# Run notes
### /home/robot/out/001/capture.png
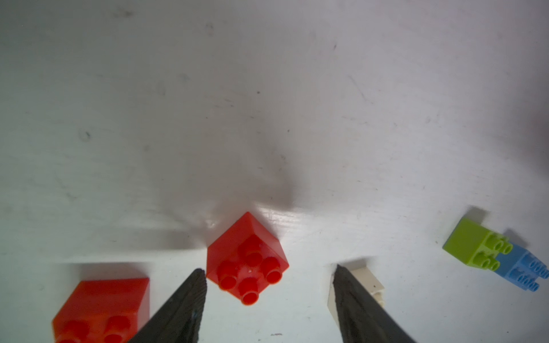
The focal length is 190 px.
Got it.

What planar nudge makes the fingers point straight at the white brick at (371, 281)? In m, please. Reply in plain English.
Approximately 0.074 m to the right and 0.046 m down.
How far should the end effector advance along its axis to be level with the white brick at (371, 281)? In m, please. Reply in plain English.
About 0.028 m.
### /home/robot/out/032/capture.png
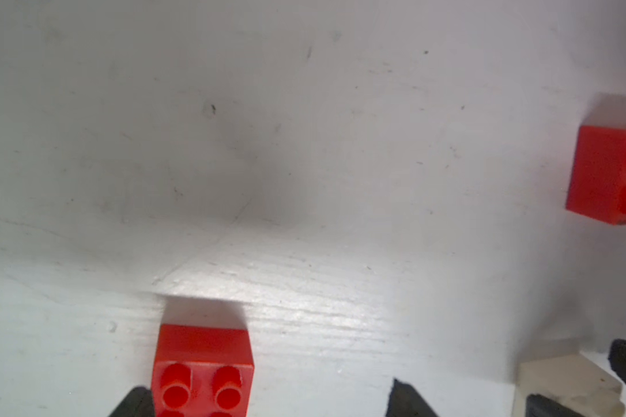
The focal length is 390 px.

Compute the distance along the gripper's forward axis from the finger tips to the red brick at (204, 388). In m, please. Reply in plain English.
Roughly 0.021 m.
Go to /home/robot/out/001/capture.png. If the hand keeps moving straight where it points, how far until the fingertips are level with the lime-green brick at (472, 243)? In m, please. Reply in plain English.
0.048 m.
